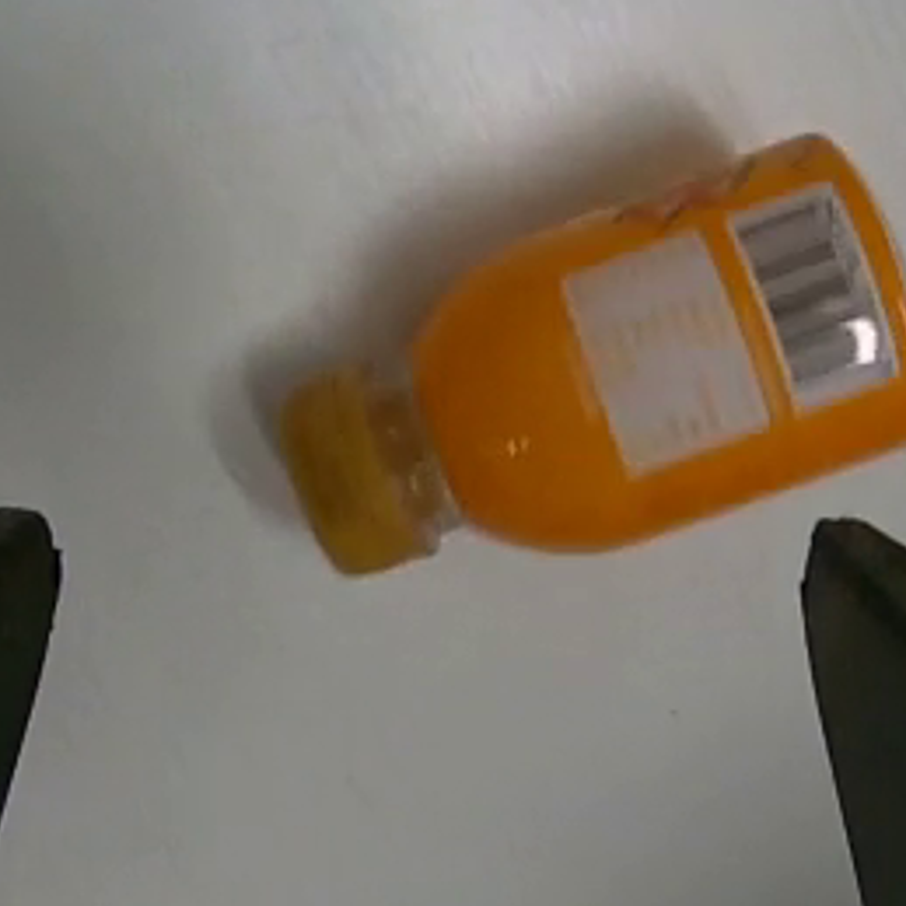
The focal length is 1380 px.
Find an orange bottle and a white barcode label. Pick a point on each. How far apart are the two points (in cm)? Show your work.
Orange bottle: at (694, 351), depth ≈ 24.4 cm
White barcode label: at (795, 239), depth ≈ 24.7 cm
Difference across the image ≈ 2.8 cm
Depth difference = 24.7 - 24.4 = 0.3 cm
Distance = sqrt(difference across the image^2 + depth difference^2) = sqrt(2.8^2 + 0.3^2) = 2.8 cm
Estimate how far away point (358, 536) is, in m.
0.280
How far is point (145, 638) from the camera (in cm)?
29.4
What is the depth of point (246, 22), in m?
0.265
